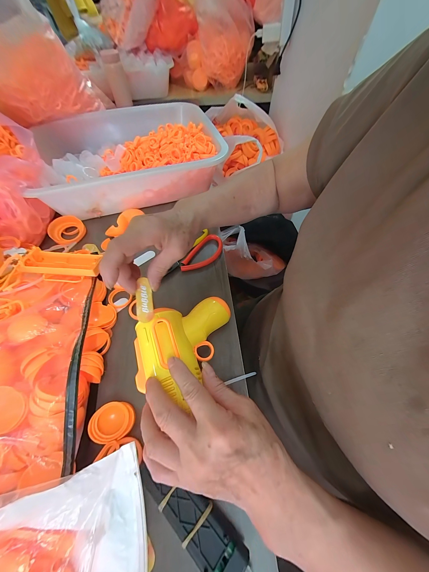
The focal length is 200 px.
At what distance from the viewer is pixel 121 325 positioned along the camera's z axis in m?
0.288

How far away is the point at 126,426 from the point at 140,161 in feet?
1.567

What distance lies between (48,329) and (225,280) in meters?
0.240

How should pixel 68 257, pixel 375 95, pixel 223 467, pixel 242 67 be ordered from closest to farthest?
pixel 223 467 < pixel 375 95 < pixel 68 257 < pixel 242 67

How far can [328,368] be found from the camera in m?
0.164

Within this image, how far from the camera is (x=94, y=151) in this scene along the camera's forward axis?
497 mm

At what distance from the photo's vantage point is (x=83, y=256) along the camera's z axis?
0.962 ft

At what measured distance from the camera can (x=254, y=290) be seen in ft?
2.091

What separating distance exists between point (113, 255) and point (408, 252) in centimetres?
21.9

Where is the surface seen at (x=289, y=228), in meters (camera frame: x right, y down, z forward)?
(0.221, -0.168, 0.583)

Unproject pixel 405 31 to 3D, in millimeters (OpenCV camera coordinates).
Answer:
(332, -443, 346)

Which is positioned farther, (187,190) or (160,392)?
(187,190)

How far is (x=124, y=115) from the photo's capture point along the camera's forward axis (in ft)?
1.565

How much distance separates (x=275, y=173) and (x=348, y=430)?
12.53 inches

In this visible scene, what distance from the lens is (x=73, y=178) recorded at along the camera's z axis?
37.4cm

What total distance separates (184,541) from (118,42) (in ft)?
3.765

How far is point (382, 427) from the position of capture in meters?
0.131

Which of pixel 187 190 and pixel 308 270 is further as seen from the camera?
pixel 187 190

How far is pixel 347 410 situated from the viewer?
15.1 cm

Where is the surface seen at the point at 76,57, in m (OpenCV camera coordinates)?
(-0.464, -0.767, 0.668)

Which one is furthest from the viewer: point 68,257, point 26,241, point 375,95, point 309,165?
point 26,241

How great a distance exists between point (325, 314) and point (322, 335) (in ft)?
0.060

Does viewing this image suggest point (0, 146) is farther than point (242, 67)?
No
